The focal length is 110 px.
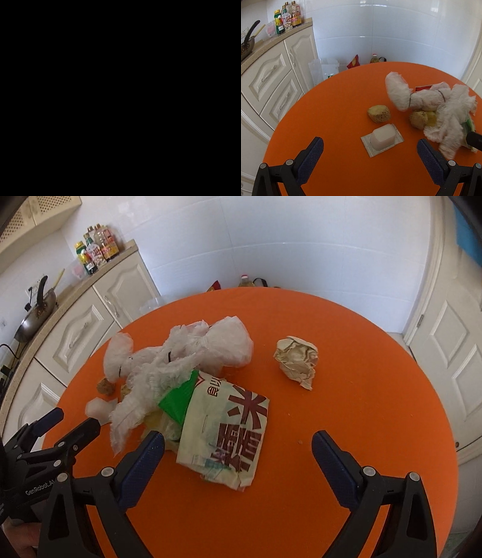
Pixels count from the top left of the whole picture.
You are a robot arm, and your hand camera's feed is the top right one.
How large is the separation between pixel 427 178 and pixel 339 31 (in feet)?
3.372

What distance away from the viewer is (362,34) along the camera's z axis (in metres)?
0.819

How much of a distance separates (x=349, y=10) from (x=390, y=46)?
466mm

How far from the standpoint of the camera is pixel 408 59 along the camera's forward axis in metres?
0.940

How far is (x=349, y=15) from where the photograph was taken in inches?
27.47

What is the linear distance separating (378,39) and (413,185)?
0.960m

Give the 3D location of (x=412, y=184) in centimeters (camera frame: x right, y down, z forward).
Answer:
(8.5, 14.7, 13.3)

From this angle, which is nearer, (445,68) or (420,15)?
(420,15)

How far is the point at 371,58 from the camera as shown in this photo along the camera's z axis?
0.987 meters

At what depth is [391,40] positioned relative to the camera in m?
0.828

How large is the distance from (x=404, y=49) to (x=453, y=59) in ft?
1.872

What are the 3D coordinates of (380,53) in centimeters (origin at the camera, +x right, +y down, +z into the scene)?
(16.1, -40.3, 93.4)

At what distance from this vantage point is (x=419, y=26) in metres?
0.689

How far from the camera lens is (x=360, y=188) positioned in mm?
135

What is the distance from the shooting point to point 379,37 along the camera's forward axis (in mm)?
827

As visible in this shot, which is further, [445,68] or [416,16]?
[445,68]
